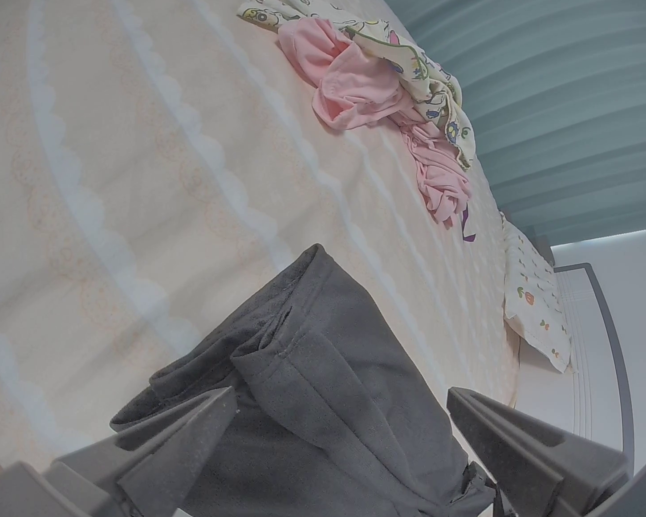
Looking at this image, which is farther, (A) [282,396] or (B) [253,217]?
(B) [253,217]

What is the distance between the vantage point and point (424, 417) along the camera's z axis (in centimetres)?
19.7

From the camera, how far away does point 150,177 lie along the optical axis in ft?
0.354

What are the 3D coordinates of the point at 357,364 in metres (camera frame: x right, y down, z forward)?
(0.025, 0.077, 0.155)

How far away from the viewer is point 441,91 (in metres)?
0.253

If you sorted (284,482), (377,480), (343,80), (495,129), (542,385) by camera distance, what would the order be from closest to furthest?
(284,482) → (377,480) → (343,80) → (542,385) → (495,129)

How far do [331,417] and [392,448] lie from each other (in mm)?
77

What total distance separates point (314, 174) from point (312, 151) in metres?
0.023

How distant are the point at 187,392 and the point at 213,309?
46 millimetres

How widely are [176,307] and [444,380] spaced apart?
0.327 metres

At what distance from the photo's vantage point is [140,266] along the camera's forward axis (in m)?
0.098

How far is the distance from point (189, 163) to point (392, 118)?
314mm

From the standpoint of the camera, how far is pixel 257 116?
0.161 metres

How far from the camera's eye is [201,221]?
124 mm

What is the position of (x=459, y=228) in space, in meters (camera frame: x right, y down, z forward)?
(0.272, -0.066, 0.420)

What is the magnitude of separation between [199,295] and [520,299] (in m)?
0.860

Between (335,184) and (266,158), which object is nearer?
(266,158)

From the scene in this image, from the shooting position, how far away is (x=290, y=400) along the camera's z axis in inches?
4.48

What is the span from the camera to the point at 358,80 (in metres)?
0.211

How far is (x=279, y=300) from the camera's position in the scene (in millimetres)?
138

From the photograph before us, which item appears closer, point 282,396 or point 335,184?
point 282,396

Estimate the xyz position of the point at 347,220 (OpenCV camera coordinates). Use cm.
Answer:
(2.1, -3.4, 20.3)

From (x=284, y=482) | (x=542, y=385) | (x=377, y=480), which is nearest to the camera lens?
(x=284, y=482)
